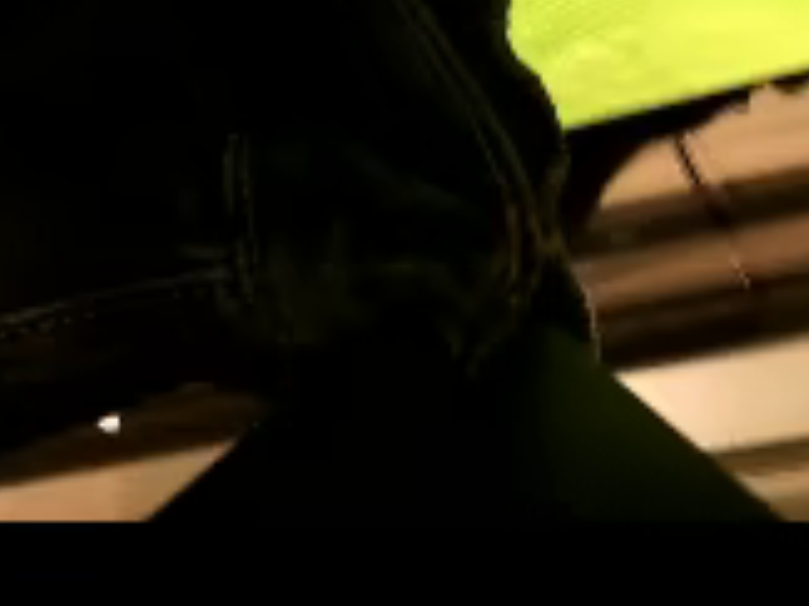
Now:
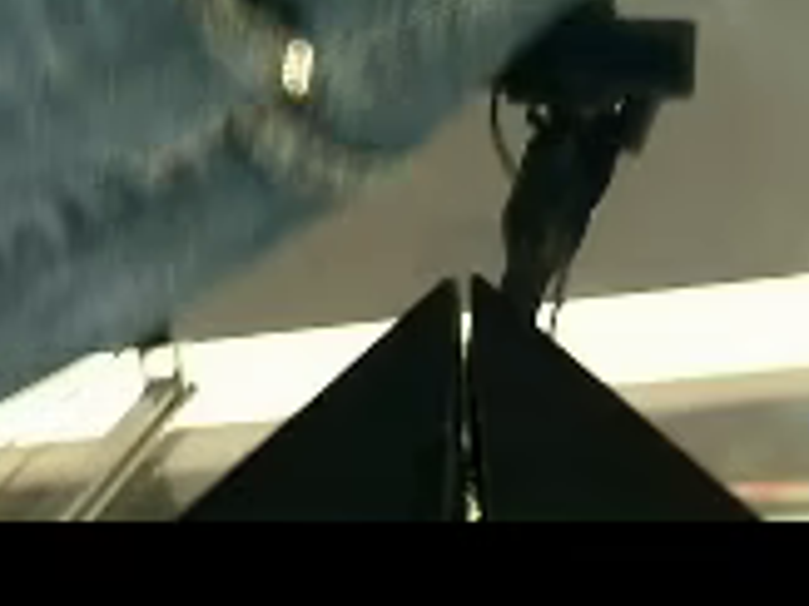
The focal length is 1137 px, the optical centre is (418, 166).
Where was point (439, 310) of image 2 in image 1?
on the gripper
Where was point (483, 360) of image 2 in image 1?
on the gripper
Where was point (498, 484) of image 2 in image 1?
on the gripper
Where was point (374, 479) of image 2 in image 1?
on the gripper
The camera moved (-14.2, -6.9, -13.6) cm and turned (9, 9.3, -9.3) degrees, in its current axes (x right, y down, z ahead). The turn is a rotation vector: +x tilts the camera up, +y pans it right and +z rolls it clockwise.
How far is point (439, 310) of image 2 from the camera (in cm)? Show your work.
Same point in image 1: it moves with the camera, so can't triangulate
Depth by eye ≈ 15.1 cm
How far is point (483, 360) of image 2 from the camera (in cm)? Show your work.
Same point in image 1: it moves with the camera, so can't triangulate
Depth by eye ≈ 13.6 cm
